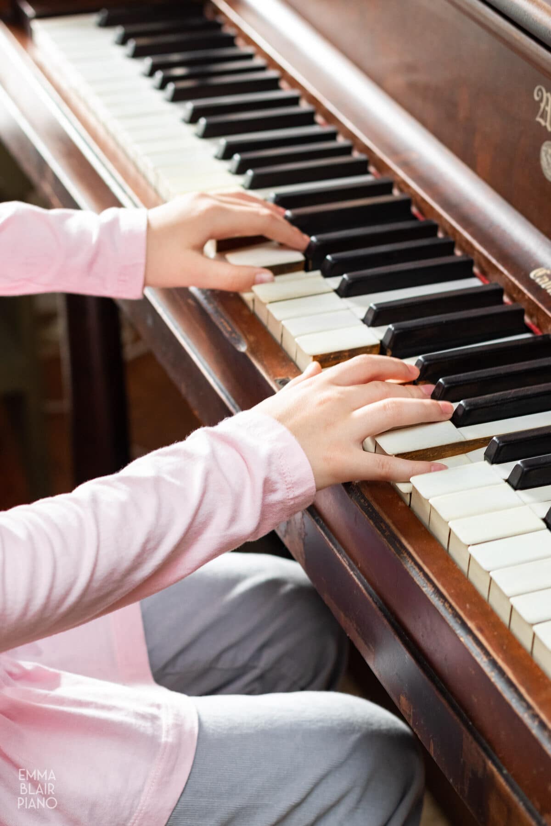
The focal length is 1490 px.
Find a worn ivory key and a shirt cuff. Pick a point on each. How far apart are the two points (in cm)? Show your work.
Worn ivory key: pixel (489, 530), depth ≈ 72.7 cm
Shirt cuff: pixel (277, 462), depth ≈ 76.9 cm
Gap across the image ≈ 10.8 cm
Depth gap = 76.9 - 72.7 = 4.2 cm
Total distance = √(gap across the image² + depth gap²) = √(10.8² + 4.2²) = 11.6 cm
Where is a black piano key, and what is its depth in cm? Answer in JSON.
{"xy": [453, 330], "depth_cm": 86.2}
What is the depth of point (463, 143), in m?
0.957
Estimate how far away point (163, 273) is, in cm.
95.1
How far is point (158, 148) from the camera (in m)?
1.043
